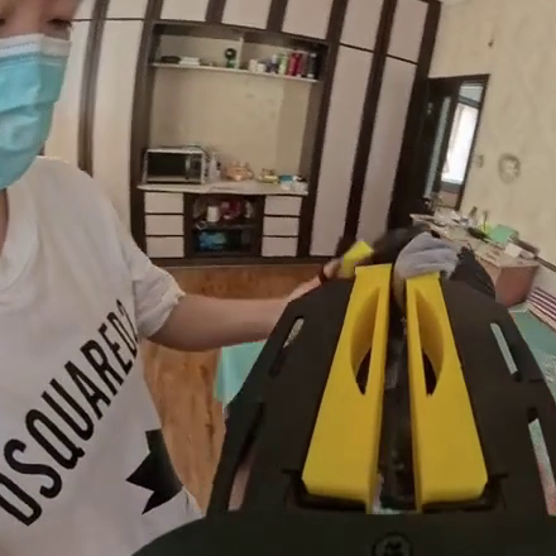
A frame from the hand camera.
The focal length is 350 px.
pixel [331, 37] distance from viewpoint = 3.12 m
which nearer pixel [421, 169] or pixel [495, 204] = pixel [495, 204]
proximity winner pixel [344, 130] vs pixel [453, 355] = pixel [453, 355]
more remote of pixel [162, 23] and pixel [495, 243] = pixel [162, 23]
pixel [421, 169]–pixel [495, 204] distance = 1.16 m
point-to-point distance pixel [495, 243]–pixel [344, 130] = 2.00 m
